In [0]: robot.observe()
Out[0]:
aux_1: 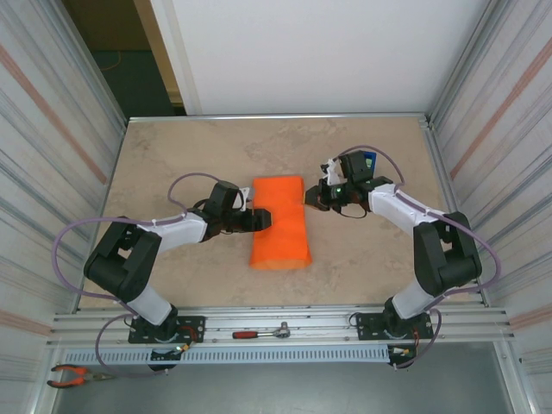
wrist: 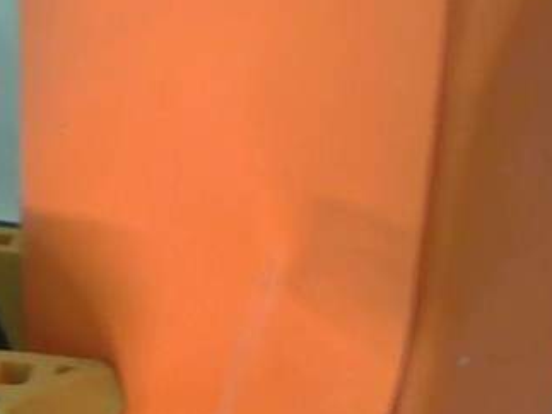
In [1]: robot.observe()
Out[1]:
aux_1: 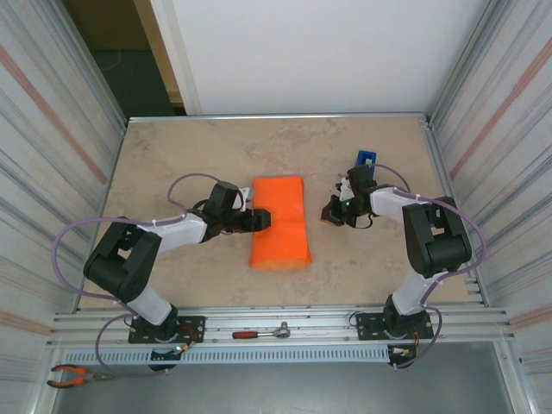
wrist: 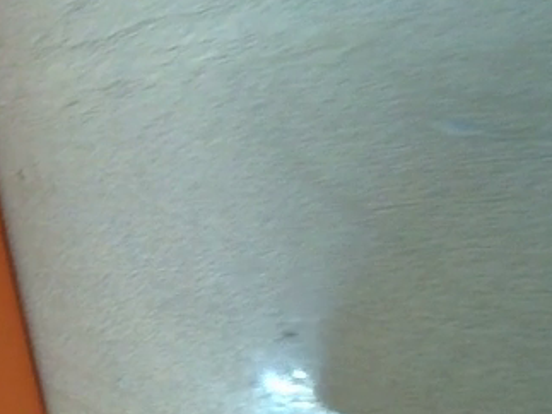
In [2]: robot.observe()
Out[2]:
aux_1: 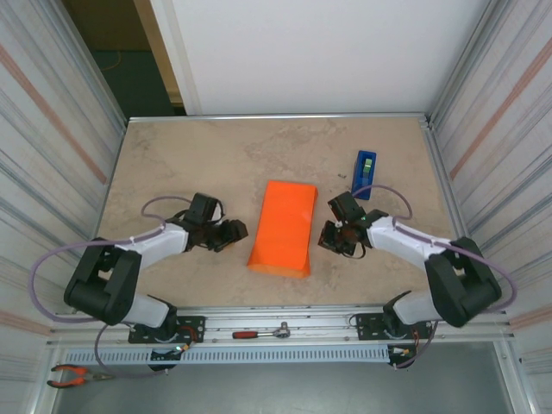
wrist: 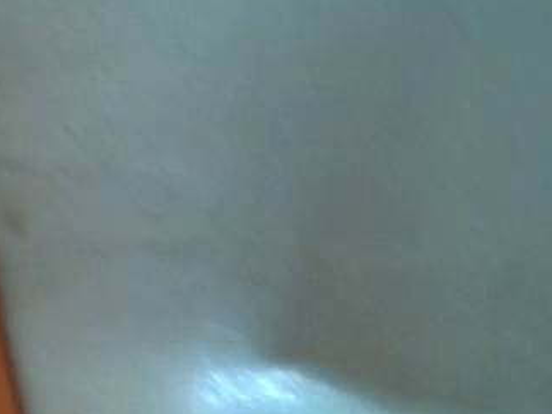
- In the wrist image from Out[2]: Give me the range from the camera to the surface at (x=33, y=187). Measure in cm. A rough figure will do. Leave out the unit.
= 11
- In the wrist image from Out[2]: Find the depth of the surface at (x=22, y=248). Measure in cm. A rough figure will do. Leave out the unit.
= 12
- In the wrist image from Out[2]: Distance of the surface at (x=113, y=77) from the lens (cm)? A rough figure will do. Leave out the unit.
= 10
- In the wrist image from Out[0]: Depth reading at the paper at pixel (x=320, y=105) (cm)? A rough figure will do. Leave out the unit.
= 12
